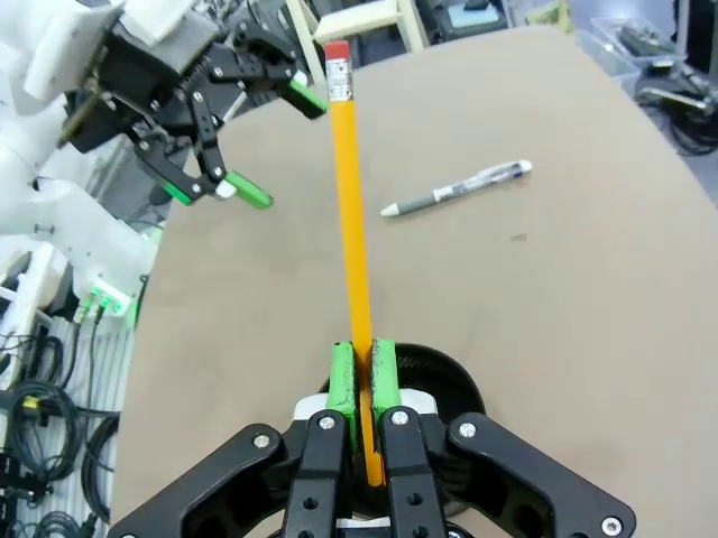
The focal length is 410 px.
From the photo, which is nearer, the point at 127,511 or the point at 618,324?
the point at 618,324

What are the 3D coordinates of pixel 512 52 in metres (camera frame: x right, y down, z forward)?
(0.198, -0.295, 0.449)

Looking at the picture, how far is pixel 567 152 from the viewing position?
0.333 meters

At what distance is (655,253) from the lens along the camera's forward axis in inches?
9.97

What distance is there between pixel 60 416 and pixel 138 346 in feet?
1.268

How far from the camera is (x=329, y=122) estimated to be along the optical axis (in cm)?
48.6

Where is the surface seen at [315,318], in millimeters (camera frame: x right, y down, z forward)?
(-36, 34, 332)

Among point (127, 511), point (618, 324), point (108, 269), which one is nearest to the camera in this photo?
point (618, 324)

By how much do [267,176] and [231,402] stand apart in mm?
271

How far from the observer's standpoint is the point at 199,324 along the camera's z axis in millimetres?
377

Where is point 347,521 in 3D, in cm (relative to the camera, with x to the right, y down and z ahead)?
(-0.3, 5.0, 7.3)

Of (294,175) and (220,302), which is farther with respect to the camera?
(294,175)

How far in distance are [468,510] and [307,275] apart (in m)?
0.234

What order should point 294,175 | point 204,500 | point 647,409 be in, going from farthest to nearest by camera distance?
point 294,175 > point 647,409 > point 204,500

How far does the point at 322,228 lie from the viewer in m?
0.386

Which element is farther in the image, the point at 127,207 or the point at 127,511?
the point at 127,207

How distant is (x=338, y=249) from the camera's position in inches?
14.32

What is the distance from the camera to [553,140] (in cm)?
34.6

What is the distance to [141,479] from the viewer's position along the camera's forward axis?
0.991 feet

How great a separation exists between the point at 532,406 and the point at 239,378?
0.230m

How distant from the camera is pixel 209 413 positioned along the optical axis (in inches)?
12.46

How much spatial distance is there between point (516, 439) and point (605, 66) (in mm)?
2072

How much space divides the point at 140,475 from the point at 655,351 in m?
0.429
